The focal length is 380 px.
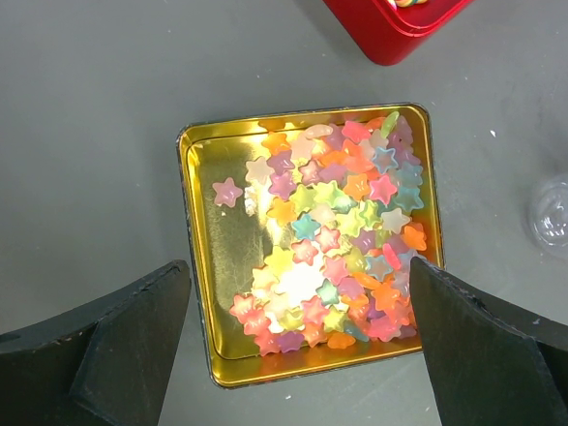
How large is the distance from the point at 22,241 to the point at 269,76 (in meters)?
0.22

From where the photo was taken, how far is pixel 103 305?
0.324 feet

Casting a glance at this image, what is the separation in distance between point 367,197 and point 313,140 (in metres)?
0.06

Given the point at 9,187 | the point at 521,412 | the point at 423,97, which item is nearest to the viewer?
the point at 521,412

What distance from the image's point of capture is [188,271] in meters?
0.15

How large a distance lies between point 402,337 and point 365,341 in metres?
0.03

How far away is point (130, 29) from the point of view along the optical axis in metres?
0.28

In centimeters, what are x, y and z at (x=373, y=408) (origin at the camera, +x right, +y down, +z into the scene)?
(7.4, 16.1, 30.6)

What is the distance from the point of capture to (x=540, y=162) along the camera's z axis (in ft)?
1.06

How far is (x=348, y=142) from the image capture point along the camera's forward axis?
284 millimetres

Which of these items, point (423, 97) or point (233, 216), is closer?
point (233, 216)

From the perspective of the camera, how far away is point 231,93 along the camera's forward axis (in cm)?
29.3

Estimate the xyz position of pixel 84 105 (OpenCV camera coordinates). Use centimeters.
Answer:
(-14.6, -7.9, 28.1)

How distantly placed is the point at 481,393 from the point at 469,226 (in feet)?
0.84

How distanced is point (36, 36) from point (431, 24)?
0.914 feet

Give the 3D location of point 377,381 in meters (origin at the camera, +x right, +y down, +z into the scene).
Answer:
(0.078, 0.140, 0.306)

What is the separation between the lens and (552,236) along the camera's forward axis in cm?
32.3

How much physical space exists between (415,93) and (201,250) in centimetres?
21.3

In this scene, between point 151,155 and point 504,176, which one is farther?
point 504,176

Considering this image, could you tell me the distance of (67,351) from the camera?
0.07 m

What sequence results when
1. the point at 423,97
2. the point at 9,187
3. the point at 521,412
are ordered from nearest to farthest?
the point at 521,412, the point at 9,187, the point at 423,97

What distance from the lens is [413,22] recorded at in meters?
0.30
